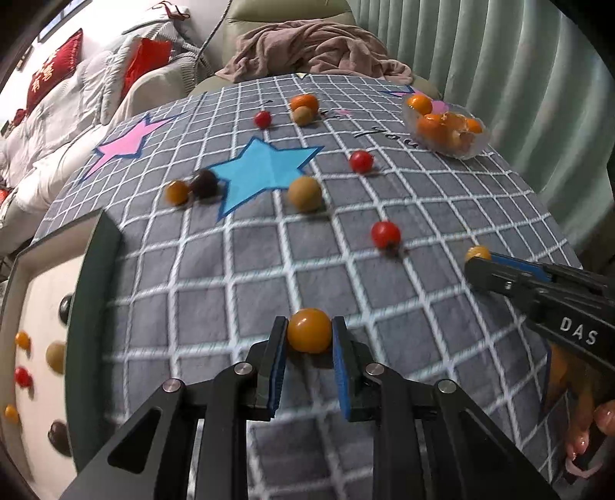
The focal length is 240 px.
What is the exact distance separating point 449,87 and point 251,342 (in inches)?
41.25

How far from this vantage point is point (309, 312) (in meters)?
0.114

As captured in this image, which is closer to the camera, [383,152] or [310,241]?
[310,241]

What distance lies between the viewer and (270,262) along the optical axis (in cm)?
15.3

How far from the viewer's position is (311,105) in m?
0.260

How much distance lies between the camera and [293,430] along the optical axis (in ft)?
0.323

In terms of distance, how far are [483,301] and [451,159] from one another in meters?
0.195

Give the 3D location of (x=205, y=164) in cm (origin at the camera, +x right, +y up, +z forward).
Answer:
(-11.1, 10.4, 21.9)

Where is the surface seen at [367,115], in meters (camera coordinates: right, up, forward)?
(0.084, 0.217, 0.293)

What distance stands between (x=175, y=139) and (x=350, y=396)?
0.360 meters

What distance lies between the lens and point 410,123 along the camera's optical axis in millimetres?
237

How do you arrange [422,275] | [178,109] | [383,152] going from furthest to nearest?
[178,109], [383,152], [422,275]

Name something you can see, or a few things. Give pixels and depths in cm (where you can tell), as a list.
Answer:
- mandarin (305, 102): 25.6 cm
- small yellow-orange tomato (309, 338): 10.7 cm
- dark-rimmed tray (92, 276)
- tan fruit (305, 193): 16.4 cm
- pink blanket (314, 50)
- dark fruit (205, 183): 17.9 cm

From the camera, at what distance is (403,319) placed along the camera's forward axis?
0.131m

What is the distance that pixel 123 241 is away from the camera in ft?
0.540

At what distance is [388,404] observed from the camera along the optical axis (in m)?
0.060

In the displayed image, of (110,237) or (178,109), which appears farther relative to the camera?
(178,109)
